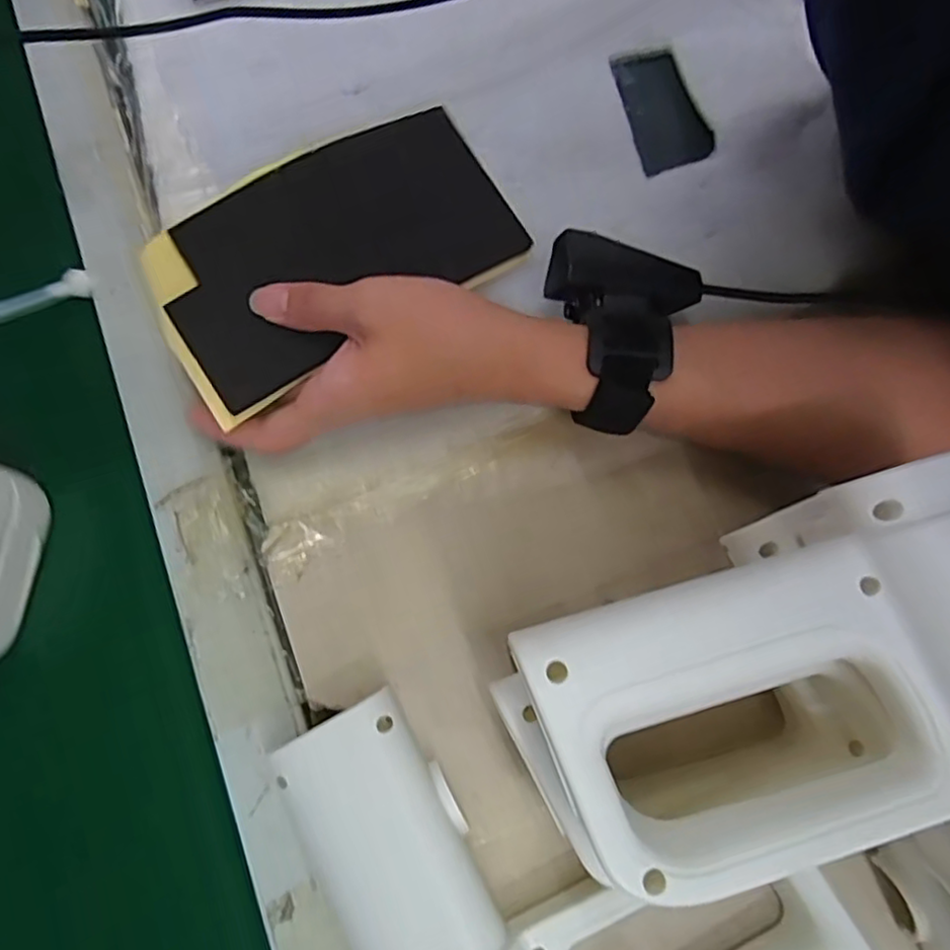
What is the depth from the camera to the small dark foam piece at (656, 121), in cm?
38.9
